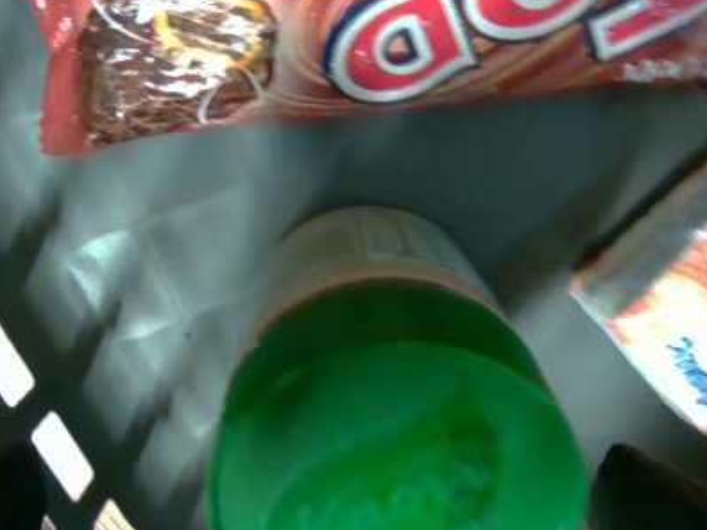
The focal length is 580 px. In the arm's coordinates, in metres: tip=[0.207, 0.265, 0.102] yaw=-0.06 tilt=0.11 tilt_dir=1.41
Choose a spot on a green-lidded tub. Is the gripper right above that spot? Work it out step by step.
Green-lidded tub: at (396, 482)
Going straight down, the gripper lands at: (310, 464)
Offset right in the picture ≈ 0.015 m
Offset up in the picture ≈ -0.004 m
Picture right, in the arm's axes = (cos(yaw), sin(yaw)) = (cos(-0.06), sin(-0.06)) = (0.998, -0.060)
Picture up, in the arm's axes = (-sin(yaw), cos(yaw)) = (0.060, 0.998)
Move = offset right × picture right + offset up × picture up = 0.015 × (0.998, -0.060) + (-0.004) × (0.060, 0.998) = (0.015, -0.005) m
Goal = tip + move = (0.207, 0.265) + (0.015, -0.005) = (0.222, 0.260) m
Length of the move = √(0.015² + (-0.005)²) = 0.016 m
Lined up (within 0.02 m)? 0.016 < 0.02, so yes
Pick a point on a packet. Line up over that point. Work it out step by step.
Packet: at (217, 34)
Going straight down, the gripper lands at: (310, 464)
Offset right in the picture ≈ -0.021 m
Offset up in the picture ≈ 0.069 m
Picture right, in the arm's axes = (cos(yaw), sin(yaw)) = (cos(-0.06), sin(-0.06)) = (0.998, -0.060)
Picture up, in the arm's axes = (-sin(yaw), cos(yaw)) = (0.060, 0.998)
Move = offset right × picture right + offset up × picture up = -0.021 × (0.998, -0.060) + 0.069 × (0.060, 0.998) = (-0.017, 0.070) m
Goal = tip + move = (0.207, 0.265) + (-0.017, 0.070) = (0.190, 0.335) m
Length of the move = √((-0.017)² + 0.070²) = 0.072 m
Lined up before the move (within 0.02 m)? 0.072 ≥ 0.02, so no
